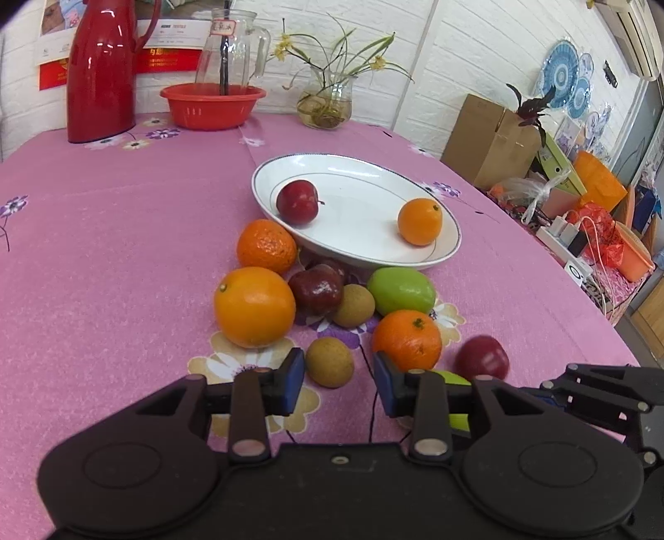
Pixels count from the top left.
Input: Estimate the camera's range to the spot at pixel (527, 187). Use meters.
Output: about 0.699 meters
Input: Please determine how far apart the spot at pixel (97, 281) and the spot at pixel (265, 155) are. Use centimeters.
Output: about 27.9 centimeters
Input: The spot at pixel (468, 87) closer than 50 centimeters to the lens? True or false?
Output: false
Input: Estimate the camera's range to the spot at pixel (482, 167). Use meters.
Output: about 0.728 meters
